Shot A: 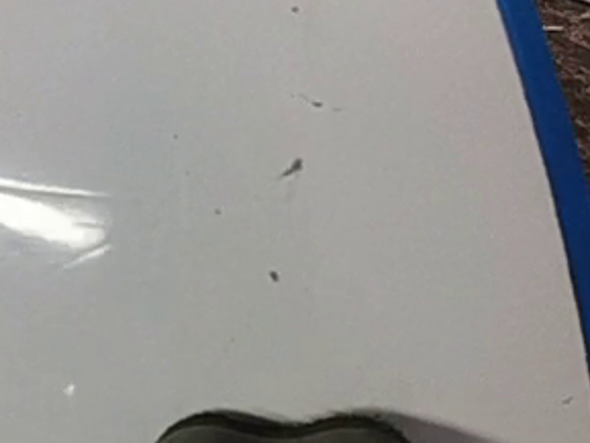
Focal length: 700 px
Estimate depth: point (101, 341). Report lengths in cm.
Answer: 9.5cm
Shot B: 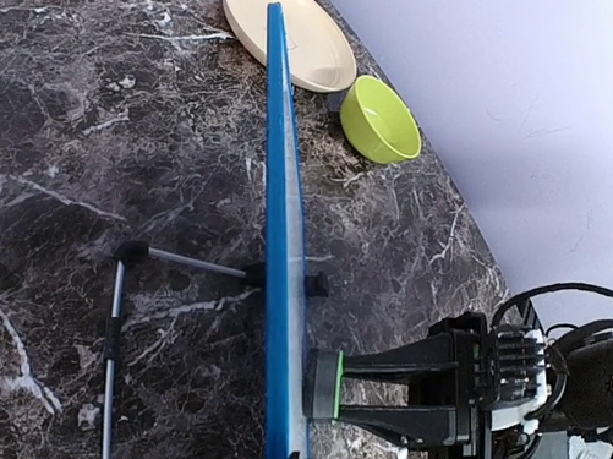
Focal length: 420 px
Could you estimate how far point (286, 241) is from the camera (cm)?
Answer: 11.3cm
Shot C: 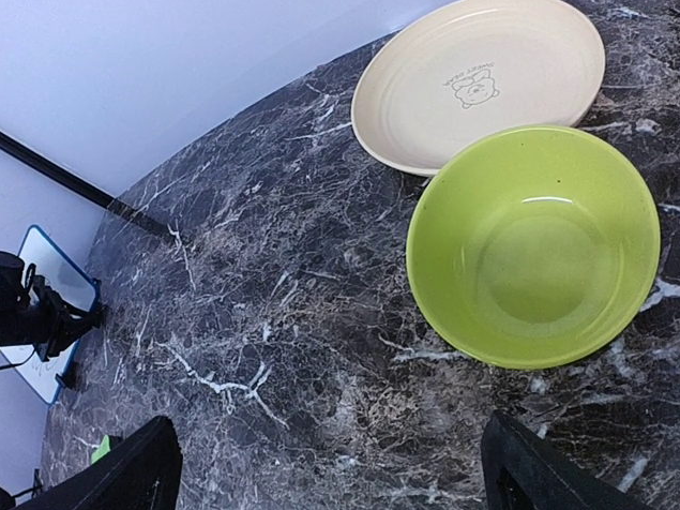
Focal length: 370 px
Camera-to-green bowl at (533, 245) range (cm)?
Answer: 17.1cm
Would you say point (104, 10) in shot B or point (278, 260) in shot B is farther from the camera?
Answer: point (104, 10) in shot B
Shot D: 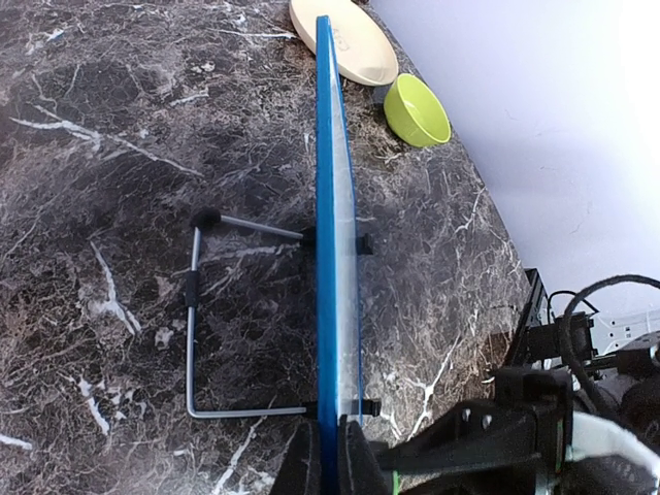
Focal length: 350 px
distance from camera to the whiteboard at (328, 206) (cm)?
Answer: 11.3cm
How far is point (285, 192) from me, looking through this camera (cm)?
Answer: 32.5cm
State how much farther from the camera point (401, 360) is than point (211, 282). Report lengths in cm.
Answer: 9.8cm
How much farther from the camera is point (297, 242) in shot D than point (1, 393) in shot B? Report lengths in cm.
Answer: 14.1cm
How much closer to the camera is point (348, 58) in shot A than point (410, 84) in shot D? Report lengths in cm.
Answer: 37.2cm
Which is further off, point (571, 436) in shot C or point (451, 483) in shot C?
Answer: point (451, 483) in shot C
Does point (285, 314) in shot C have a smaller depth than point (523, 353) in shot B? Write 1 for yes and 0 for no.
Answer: 0
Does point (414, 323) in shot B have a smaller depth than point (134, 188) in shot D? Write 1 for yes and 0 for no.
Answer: 0
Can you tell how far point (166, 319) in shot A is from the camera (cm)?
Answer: 9.5cm
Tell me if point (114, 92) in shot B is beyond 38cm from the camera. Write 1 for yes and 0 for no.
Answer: 0
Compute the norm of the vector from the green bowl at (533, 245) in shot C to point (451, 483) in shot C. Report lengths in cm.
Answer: 12.8cm
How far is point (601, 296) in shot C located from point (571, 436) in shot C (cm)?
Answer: 6.7cm
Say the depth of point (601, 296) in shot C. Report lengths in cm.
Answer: 13.9cm
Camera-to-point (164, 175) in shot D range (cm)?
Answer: 25.6cm
